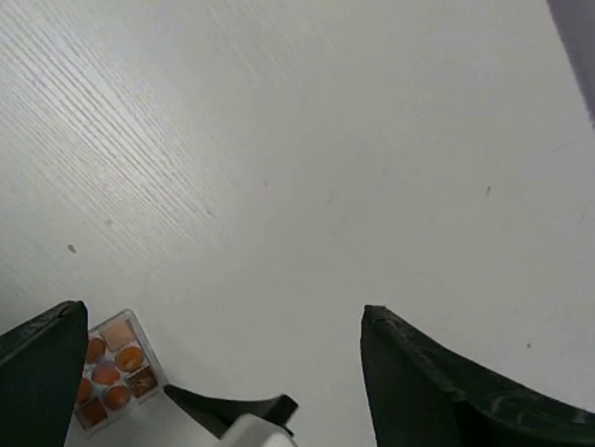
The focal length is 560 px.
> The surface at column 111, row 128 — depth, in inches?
Around 14.1 in.
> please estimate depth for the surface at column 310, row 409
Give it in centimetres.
Around 48.8 cm.
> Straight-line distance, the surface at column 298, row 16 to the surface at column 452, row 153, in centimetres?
Around 20.6 cm.
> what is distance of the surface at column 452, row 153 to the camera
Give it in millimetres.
Around 543 mm.
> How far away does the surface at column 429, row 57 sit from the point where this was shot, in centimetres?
Around 51.0 cm.
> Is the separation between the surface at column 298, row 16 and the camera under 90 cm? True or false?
True.
